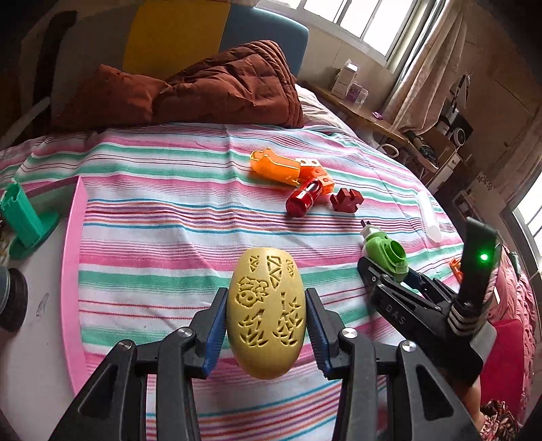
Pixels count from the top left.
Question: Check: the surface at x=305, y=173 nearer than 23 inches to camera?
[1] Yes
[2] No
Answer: 1

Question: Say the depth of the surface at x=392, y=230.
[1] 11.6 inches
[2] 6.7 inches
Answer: 1

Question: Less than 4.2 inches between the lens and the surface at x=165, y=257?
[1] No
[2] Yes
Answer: 1

